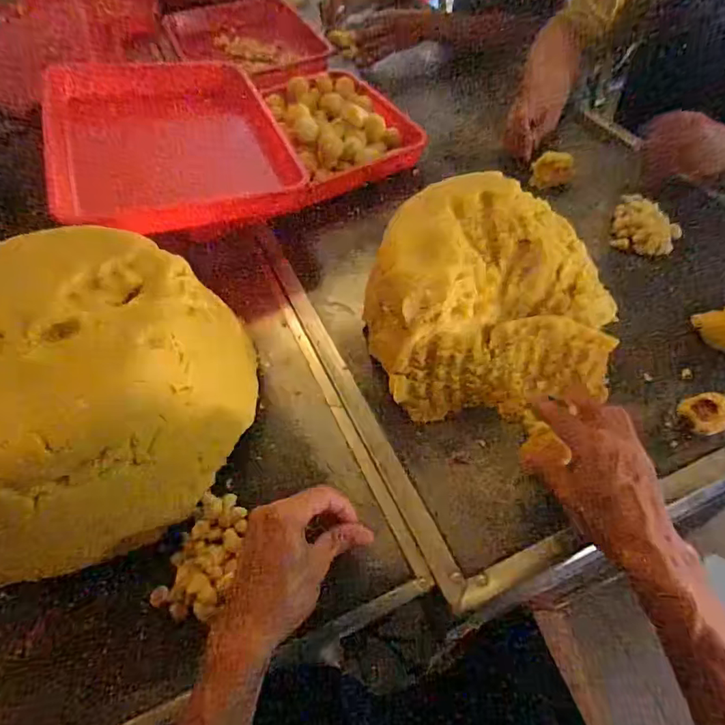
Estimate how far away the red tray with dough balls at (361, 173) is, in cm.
84.6
